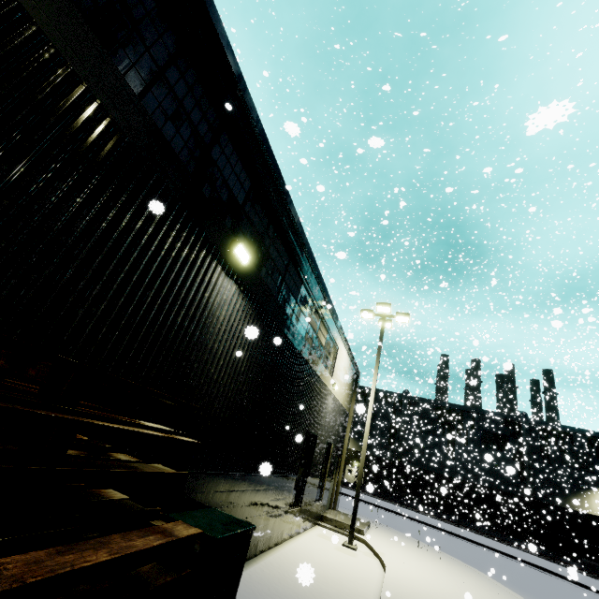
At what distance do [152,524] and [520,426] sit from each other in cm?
5757

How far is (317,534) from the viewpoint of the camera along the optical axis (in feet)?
38.7

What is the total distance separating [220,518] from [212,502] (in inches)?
50.0

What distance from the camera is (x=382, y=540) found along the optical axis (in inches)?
525

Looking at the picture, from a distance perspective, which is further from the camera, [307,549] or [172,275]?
[307,549]

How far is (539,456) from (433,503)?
1666cm

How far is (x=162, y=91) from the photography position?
4.09m

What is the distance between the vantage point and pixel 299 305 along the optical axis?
952 cm

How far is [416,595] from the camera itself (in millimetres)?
7691

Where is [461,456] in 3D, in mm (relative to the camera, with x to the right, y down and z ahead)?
(24907, 24045, 45938)

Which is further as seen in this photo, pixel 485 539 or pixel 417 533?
pixel 485 539

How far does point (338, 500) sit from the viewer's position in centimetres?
1645

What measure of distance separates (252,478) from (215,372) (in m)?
3.45

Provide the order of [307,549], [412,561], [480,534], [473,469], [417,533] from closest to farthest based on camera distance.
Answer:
[307,549] < [412,561] < [417,533] < [480,534] < [473,469]

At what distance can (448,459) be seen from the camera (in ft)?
153

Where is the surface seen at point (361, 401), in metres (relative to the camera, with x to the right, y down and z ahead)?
(11.32, 18.64, 54.47)

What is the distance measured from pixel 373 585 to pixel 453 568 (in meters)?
6.43

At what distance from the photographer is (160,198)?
4.04m

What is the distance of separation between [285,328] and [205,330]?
3392 mm

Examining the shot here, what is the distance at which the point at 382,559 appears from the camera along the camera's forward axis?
10391 millimetres

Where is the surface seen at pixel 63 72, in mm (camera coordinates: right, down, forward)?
(-2267, -2177, 2873)

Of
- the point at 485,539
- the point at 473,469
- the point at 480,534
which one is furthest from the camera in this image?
the point at 473,469

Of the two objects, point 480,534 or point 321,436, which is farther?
point 480,534
